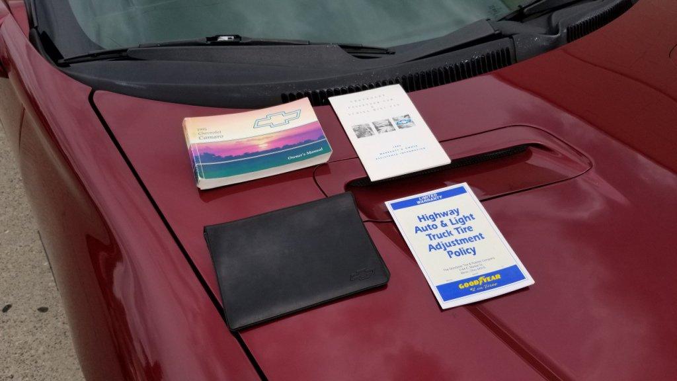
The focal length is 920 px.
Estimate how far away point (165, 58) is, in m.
1.54
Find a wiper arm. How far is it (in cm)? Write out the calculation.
Location: (219, 43)
Opposite edges: (57, 61), (393, 51)
Span in the image = √((393 - 57)² + (61 - 51)²) = 336 px
Real span ≈ 57.1 cm
Distance from the camera = focal length · real span / span in the image = 920 · 57.1 / 336 = 156.3 cm
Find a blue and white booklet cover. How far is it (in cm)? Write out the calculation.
Location: (457, 245)
Opposite edges: (407, 196), (505, 293)
Span in the image = √((505 - 407)² + (293 - 196)²) = 138 px
Real span ≈ 19.9 cm
Distance from the camera = focal length · real span / span in the image = 920 · 19.9 / 138 = 132.7 cm
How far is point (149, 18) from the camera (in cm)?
163.2
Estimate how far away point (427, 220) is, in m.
1.37
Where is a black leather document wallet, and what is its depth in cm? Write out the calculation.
Location: (292, 260)
Opposite edges: (218, 277), (371, 241)
Span in the image = √((371 - 218)² + (277 - 241)²) = 157 px
Real span ≈ 21.8 cm
Distance from the camera = focal length · real span / span in the image = 920 · 21.8 / 157 = 127.7 cm
